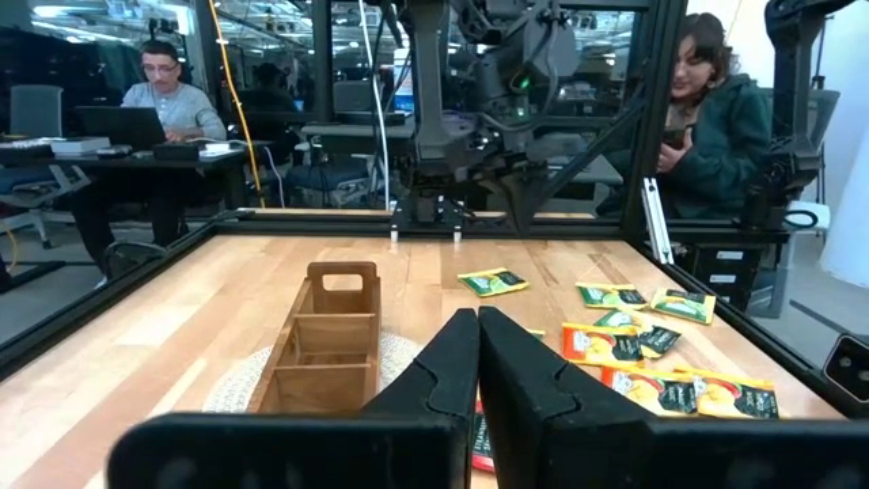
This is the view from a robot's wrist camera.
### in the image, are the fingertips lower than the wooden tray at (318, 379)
no

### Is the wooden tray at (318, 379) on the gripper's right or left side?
left

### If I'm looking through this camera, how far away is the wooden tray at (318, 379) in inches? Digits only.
12.3

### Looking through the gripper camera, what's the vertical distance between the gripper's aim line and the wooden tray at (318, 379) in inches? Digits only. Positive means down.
+5.5

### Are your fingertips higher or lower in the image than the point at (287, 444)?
higher

